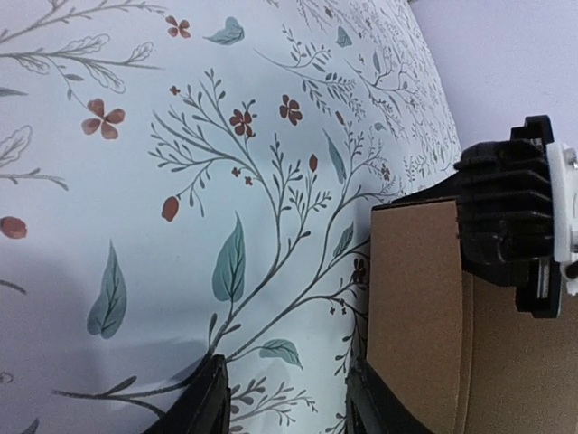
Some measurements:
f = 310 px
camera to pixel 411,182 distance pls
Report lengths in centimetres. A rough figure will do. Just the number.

26

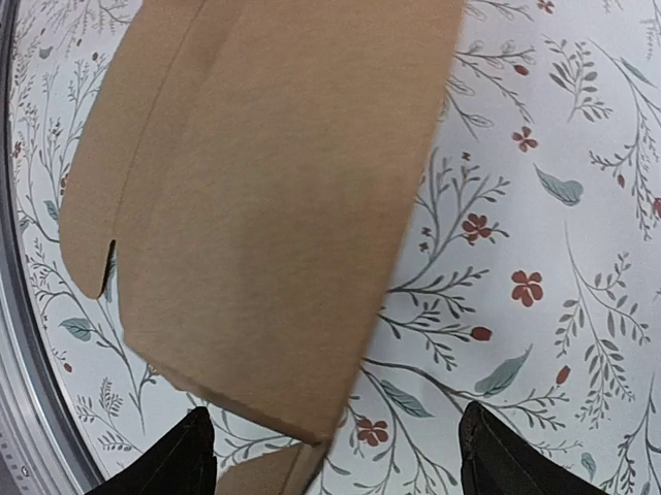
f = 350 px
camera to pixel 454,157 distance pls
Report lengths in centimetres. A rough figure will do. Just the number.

15

